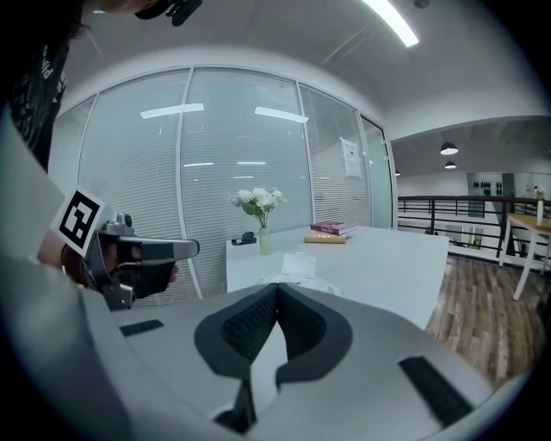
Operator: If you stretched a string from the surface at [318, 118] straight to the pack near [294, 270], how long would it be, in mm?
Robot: Approximately 1610 millimeters.
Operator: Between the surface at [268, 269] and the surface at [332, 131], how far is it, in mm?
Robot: Looks like 1640 millimeters.
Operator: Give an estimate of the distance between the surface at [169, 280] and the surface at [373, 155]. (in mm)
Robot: About 2600 millimeters apart.
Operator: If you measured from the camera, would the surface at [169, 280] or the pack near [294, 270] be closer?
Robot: The surface at [169, 280] is nearer.
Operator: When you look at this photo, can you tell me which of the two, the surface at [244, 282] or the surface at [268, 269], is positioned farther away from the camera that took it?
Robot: That's the surface at [268, 269].
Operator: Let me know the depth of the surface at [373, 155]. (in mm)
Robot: About 1722 millimeters.
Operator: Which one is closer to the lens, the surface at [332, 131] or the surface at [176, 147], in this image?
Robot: The surface at [176, 147] is nearer.
